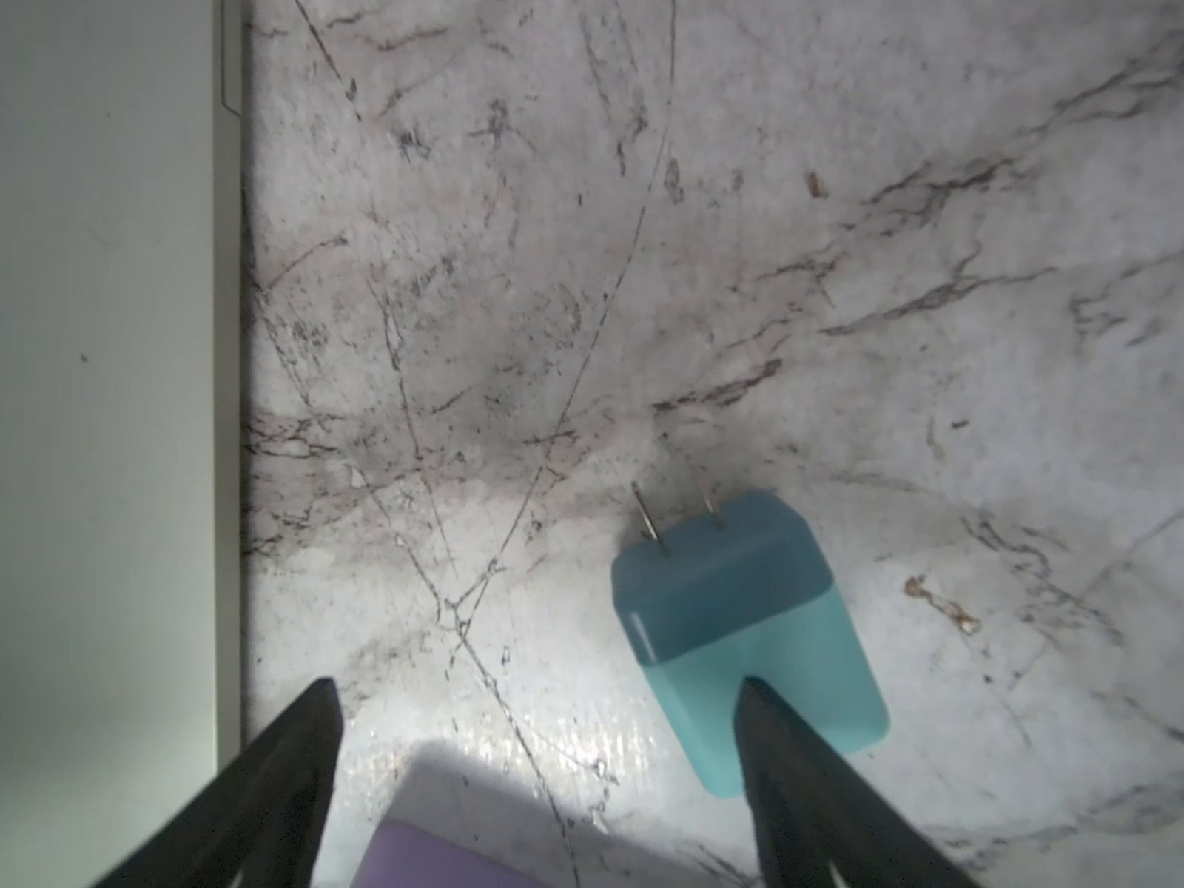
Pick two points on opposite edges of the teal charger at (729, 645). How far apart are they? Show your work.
Physical size: about 3.8 cm
Opposite edges: (647, 680), (842, 598)
Size in pixels = sqrt((842 - 647)^2 + (680 - 598)^2) = 212 px
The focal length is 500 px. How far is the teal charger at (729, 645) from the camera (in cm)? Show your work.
Depth = focal length * physical size / size in pixels = 500 * 3.8 / 212 = 9.0 cm
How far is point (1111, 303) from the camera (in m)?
0.105
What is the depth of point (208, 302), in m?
0.118
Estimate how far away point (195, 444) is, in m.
0.122
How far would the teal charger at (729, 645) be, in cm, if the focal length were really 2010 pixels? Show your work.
Depth = focal length * physical size / size in pixels = 2010 * 3.8 / 212 = 36.0 cm
